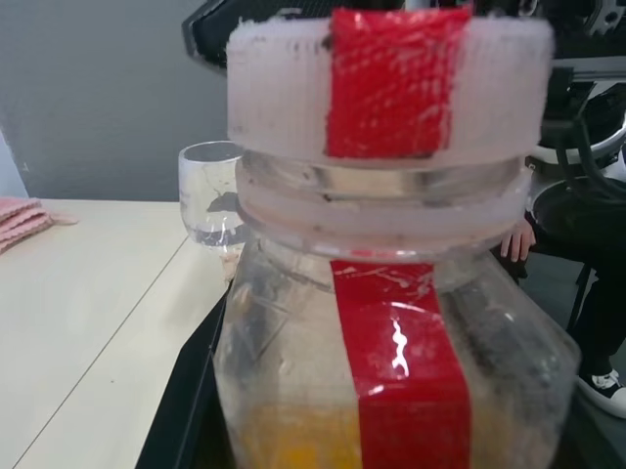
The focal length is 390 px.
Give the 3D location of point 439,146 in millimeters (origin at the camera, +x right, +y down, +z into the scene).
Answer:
(21, -15, 63)

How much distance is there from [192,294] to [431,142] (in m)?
0.39

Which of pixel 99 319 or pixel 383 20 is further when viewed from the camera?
pixel 99 319

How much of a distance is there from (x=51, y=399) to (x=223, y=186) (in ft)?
0.70

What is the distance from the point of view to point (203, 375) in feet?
0.21

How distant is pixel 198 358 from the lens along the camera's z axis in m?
0.07

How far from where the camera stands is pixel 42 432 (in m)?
0.27

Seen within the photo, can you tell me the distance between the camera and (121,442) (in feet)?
0.88

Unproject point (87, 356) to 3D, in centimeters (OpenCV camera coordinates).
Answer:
(-19.7, 10.5, 33.6)

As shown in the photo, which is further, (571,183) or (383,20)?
(571,183)

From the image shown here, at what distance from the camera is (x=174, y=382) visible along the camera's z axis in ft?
0.21

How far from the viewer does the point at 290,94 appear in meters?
0.07

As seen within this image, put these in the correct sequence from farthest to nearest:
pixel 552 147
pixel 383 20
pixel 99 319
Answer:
pixel 99 319 → pixel 552 147 → pixel 383 20

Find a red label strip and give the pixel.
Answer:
(401, 362)

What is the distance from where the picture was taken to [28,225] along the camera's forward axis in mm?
517

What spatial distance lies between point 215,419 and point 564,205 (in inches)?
11.29

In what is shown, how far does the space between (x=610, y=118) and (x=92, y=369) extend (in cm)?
42.6

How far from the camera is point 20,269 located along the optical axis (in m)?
0.46

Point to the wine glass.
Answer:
[211, 194]
